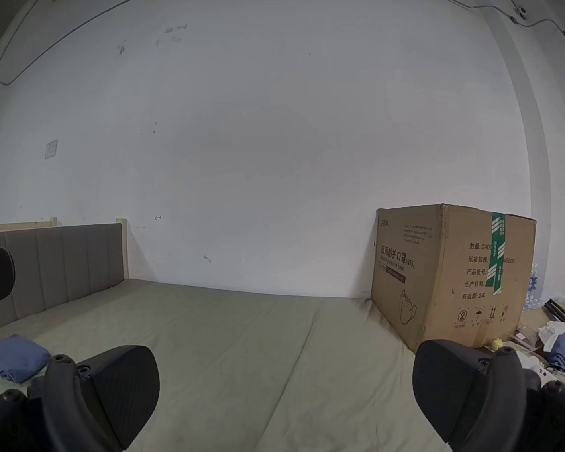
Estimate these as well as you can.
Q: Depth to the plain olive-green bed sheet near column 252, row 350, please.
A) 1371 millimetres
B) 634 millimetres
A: B)
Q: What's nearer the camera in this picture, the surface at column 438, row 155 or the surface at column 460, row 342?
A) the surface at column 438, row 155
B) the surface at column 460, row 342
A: B)
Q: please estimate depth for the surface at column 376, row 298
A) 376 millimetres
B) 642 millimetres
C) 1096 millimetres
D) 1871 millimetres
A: C)
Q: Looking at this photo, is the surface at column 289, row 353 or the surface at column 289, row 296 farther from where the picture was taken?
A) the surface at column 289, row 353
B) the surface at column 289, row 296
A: B)
